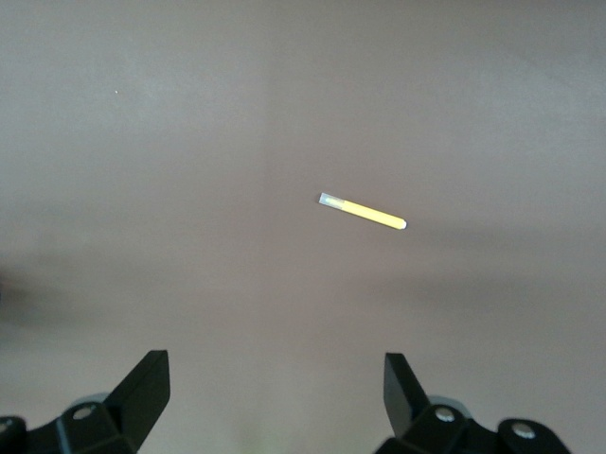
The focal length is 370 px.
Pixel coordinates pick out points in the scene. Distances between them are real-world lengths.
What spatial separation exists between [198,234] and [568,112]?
0.554 metres

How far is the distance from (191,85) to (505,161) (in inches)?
17.87

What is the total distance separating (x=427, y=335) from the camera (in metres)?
0.584

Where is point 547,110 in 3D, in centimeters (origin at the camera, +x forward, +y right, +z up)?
(49.9, 33.4, 16.3)

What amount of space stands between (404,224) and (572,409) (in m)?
0.435

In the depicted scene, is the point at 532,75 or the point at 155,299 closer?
the point at 532,75

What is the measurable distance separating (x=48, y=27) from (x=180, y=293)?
41.5 cm

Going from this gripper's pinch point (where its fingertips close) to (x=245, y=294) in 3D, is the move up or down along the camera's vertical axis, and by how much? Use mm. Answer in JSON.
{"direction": "down", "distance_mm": 45}

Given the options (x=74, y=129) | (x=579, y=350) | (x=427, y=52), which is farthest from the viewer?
(x=579, y=350)

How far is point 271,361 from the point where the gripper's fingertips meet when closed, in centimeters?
47.1

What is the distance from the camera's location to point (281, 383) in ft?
2.012

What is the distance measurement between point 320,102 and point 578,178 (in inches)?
15.09

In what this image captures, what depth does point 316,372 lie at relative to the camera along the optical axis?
1.989 feet

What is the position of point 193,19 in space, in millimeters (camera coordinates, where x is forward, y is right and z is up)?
(487, -150, 281)

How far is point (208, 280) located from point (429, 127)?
399 millimetres

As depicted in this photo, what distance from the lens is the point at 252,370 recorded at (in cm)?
60.9

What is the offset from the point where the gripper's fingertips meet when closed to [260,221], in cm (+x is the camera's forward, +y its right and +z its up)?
(38.5, -5.6, 7.0)

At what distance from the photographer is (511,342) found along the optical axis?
1.911 ft

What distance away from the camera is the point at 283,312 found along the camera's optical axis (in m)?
0.583

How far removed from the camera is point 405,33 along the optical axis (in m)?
0.483

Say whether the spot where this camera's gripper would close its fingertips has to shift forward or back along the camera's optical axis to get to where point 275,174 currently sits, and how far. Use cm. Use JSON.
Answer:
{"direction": "forward", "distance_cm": 36.8}

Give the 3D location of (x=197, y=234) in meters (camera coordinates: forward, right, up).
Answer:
(0.557, -0.164, -0.009)

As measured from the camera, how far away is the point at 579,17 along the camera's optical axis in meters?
0.472

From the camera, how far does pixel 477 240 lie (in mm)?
545

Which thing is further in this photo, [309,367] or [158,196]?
[309,367]

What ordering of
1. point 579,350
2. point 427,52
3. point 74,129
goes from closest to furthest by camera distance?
point 427,52 < point 74,129 < point 579,350
